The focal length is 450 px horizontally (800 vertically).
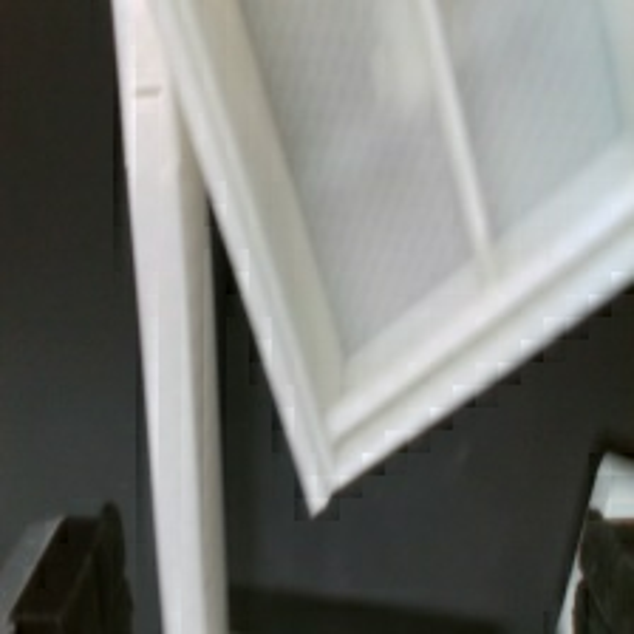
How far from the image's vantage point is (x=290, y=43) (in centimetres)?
18.6

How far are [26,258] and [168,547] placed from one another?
0.108 metres

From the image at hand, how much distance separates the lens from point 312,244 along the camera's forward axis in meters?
0.201

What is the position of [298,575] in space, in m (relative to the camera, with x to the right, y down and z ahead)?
(-0.012, 0.079, 0.239)

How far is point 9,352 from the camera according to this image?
233 millimetres

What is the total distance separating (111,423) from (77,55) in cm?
10.3

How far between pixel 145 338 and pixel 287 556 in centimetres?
9.9

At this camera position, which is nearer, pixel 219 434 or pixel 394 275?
pixel 394 275

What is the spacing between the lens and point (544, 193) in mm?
186

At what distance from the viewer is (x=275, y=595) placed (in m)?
0.243

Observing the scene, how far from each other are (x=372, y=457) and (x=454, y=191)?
7.7 centimetres

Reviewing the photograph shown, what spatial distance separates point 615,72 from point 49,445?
0.932 ft

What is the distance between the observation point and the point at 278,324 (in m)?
0.149

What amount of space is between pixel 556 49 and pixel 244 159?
0.406 ft

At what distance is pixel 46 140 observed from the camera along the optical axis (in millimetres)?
208

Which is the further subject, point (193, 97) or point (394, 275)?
point (394, 275)

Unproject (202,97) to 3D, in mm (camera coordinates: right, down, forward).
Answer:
(-36, -37, 137)

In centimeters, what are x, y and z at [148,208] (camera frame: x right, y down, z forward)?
(-6.9, -2.3, 17.8)

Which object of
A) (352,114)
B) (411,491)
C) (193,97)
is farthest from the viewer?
(411,491)

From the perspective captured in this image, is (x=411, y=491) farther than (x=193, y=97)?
Yes

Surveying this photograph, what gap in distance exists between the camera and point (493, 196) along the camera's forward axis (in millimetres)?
188

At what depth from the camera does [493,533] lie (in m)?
0.220

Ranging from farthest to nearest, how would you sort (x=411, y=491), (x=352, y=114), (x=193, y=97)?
(x=411, y=491) > (x=352, y=114) > (x=193, y=97)
